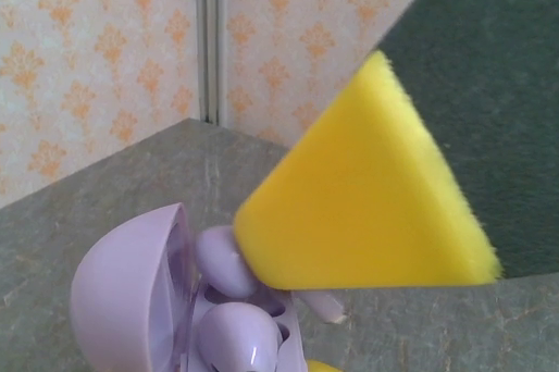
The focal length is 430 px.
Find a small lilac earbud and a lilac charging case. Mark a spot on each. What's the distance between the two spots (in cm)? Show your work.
Small lilac earbud: pixel (238, 336), depth ≈ 6.2 cm
Lilac charging case: pixel (139, 298), depth ≈ 6.0 cm
Difference across the image ≈ 1.5 cm
Depth difference = 6.2 − 6.0 = 0.2 cm
Straight-line distance = √(difference across the image² + depth difference²) = √(1.5² + 0.2²) = 1.5 cm
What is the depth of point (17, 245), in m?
0.492
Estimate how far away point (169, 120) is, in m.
0.768
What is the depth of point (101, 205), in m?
0.563
